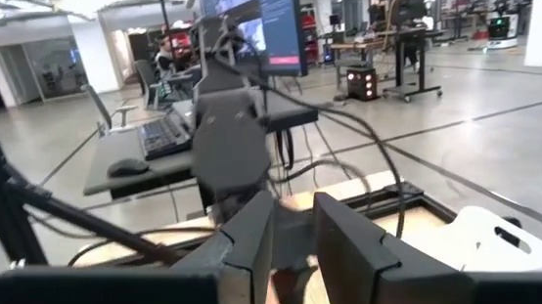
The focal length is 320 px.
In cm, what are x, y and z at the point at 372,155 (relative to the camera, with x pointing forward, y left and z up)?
(298.0, -94.0, -3.6)

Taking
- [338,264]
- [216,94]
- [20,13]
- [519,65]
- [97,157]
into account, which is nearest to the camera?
[338,264]

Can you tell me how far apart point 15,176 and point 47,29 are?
5.619m

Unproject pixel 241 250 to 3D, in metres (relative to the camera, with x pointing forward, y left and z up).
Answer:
(0.065, 0.006, -0.020)

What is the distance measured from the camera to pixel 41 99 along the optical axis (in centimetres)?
513.7

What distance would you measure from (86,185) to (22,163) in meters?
3.666

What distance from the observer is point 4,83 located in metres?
4.850

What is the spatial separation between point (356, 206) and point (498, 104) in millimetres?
4068

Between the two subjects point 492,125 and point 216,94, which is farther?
point 492,125

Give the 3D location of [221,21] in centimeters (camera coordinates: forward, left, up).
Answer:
(45.4, 7.1, 18.7)

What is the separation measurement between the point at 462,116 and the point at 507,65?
2614 mm

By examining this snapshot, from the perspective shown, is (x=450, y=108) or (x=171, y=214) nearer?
(x=171, y=214)

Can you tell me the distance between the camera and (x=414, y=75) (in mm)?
5178

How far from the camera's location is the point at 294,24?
2.561 ft

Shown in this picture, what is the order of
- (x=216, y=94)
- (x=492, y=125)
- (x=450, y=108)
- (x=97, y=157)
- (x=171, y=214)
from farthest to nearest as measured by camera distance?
(x=450, y=108), (x=492, y=125), (x=171, y=214), (x=97, y=157), (x=216, y=94)

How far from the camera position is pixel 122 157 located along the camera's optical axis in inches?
39.95

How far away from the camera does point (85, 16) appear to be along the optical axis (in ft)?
15.451

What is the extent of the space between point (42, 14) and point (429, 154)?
5572mm

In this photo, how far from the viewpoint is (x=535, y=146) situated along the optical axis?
107.33 inches

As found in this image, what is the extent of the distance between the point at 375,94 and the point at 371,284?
5.125 m

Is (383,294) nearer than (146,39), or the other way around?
(383,294)

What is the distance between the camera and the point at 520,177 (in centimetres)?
231.5

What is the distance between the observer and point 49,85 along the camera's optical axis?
4994mm
